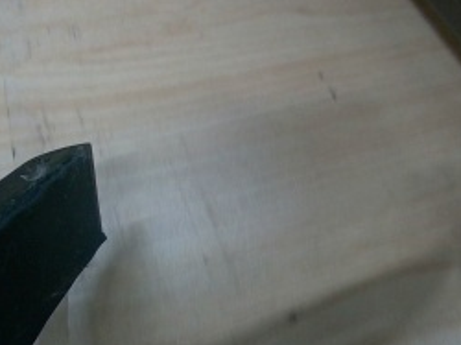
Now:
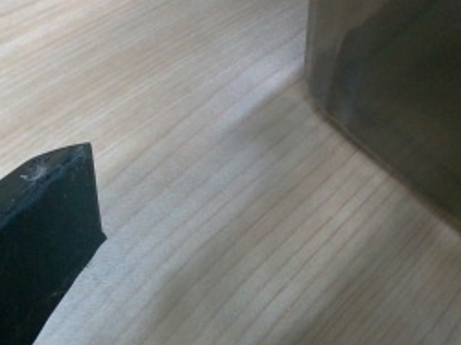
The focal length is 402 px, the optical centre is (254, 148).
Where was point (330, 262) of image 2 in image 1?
out of view
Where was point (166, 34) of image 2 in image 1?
out of view
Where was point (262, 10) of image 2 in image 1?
out of view
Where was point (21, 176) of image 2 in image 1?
on the gripper
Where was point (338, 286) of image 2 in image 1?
out of view
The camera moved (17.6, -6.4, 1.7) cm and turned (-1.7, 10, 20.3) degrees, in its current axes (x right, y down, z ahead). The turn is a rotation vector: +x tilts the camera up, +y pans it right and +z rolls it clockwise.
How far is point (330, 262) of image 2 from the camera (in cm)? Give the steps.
Match in image 1: out of view, so can't triangulate
Depth ~ 12.8 cm
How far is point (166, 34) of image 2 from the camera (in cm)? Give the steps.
Match in image 1: out of view, so can't triangulate
Depth ~ 17.2 cm
